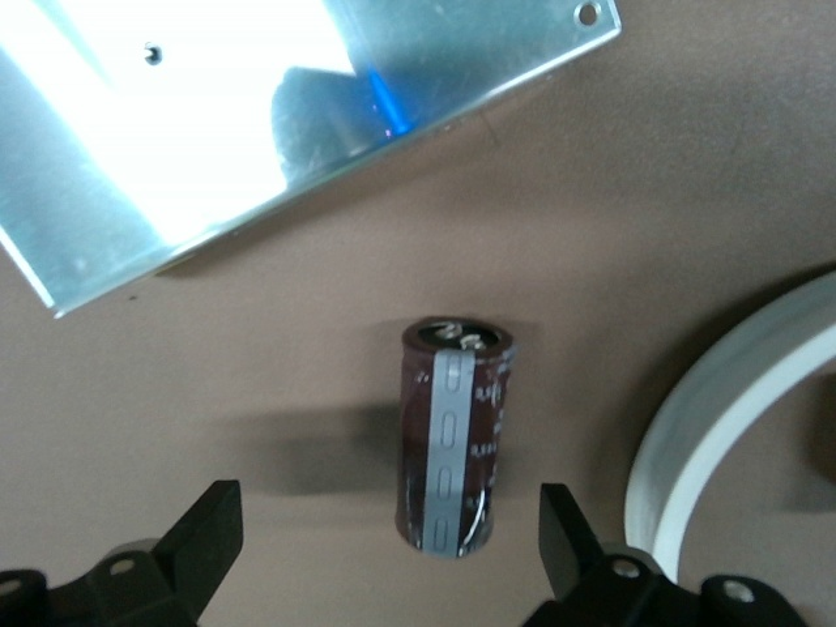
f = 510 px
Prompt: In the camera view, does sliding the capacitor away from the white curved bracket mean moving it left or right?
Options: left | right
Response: left

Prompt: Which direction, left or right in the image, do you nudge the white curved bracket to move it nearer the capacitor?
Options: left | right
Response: left

